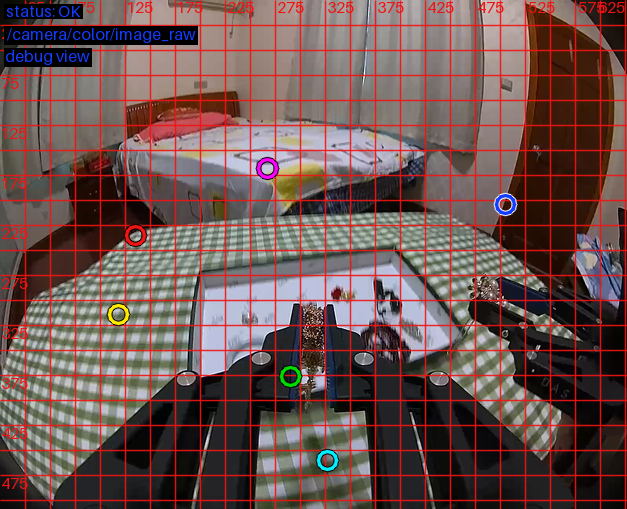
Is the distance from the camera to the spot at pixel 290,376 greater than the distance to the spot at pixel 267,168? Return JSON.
{"result": false}
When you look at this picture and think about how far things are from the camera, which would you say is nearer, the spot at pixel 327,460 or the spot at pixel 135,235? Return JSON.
{"result": "spot at pixel 327,460"}
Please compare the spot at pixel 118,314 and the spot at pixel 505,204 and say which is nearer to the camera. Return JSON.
{"result": "spot at pixel 118,314"}
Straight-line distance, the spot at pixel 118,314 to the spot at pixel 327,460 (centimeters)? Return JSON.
{"result_cm": 35.5}
